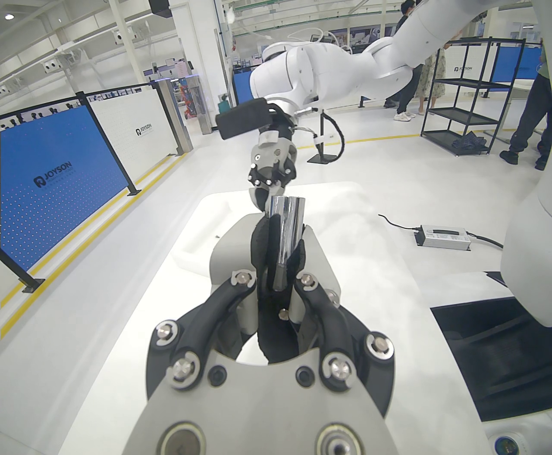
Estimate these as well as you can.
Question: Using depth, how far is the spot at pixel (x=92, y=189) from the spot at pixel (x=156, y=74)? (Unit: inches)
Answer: 146.4in

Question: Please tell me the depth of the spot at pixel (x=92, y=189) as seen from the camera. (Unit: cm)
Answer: 213.5cm

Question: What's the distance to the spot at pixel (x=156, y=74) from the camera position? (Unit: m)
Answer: 4.307m

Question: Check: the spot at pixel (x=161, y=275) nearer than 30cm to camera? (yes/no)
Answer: No

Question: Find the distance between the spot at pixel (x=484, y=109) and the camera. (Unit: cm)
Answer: 310.4cm

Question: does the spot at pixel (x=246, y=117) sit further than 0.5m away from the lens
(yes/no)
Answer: No

